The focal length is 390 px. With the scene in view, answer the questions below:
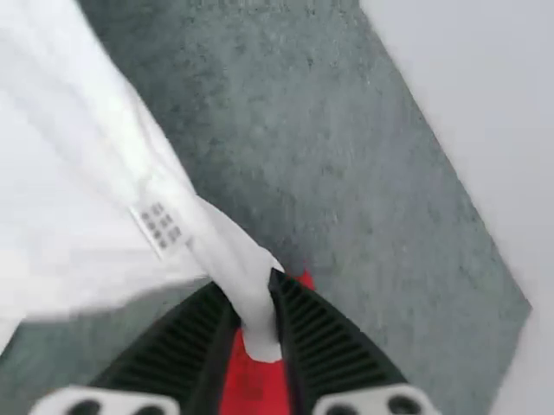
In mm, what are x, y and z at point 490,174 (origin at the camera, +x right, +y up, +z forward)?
(237, 39, 453)

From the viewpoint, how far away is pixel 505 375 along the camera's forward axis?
0.520m

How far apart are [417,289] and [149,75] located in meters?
0.338

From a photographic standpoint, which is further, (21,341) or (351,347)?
(21,341)

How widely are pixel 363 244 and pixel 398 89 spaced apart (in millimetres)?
173

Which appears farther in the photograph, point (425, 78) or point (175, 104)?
point (425, 78)

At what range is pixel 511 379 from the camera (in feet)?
1.691

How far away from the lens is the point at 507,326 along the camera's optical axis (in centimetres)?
53.0

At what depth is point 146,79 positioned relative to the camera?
27.0cm

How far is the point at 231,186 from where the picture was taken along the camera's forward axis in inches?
11.96

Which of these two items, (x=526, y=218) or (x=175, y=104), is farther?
(x=526, y=218)

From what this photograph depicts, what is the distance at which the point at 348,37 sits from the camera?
1.247ft

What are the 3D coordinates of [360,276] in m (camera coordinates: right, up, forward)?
(0.073, -0.066, 0.380)

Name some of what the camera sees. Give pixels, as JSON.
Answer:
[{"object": "small tag", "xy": [160, 223]}]

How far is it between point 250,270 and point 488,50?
35.6cm

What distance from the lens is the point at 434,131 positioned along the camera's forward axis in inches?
17.98

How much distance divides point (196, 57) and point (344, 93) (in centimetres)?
15.0

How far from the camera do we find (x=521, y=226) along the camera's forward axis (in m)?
0.477
